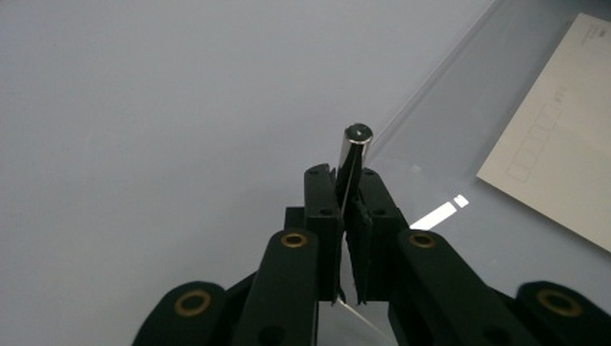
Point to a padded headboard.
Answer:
I can't tell, because I don't see any padded headboard.
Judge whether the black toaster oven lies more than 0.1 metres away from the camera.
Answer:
There isn't a black toaster oven in this view.
